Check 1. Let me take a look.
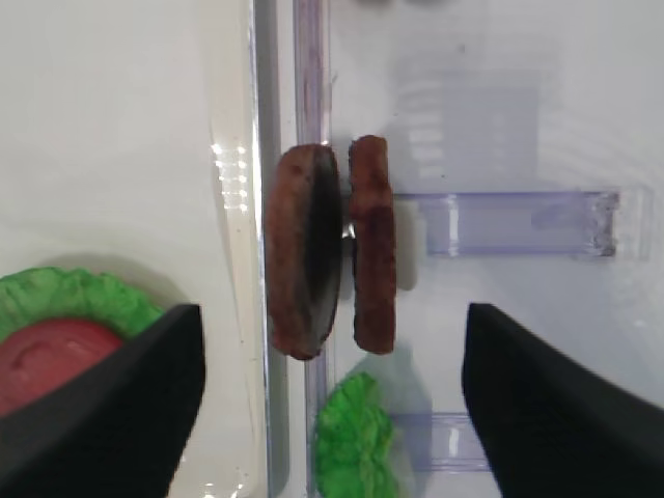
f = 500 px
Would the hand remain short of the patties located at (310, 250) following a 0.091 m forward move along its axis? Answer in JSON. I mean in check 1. {"result": false}
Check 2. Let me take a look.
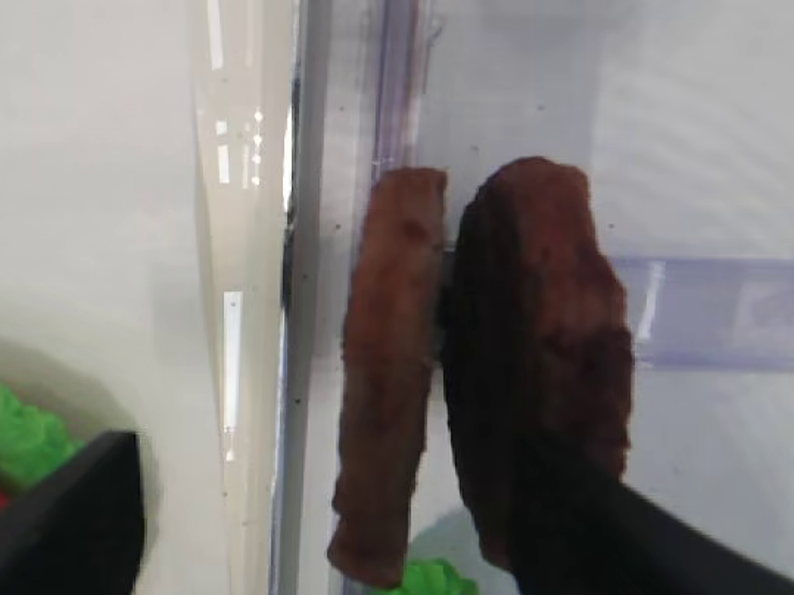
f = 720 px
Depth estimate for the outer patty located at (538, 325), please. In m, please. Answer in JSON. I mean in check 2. {"result_m": 0.124}
